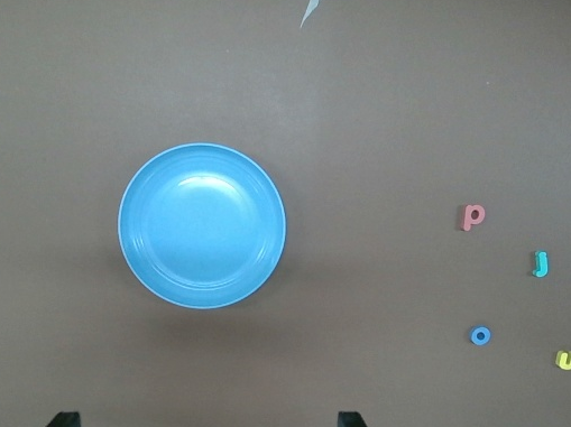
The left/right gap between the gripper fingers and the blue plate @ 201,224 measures 35 millimetres to the left.
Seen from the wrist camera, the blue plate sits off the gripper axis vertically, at 69 millimetres up.
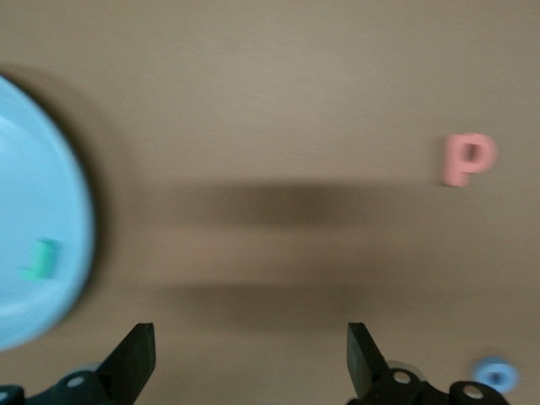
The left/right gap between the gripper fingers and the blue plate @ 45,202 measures 144 millimetres to the left.
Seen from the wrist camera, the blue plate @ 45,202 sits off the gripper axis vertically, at 59 millimetres up.
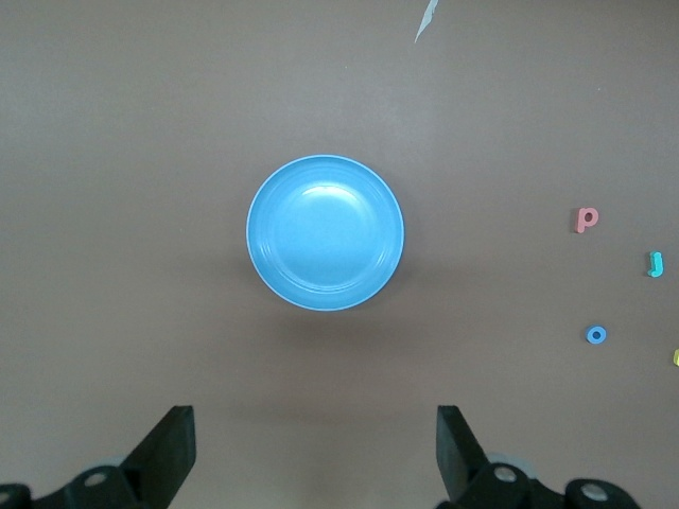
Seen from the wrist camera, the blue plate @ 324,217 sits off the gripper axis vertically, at 83 millimetres up.
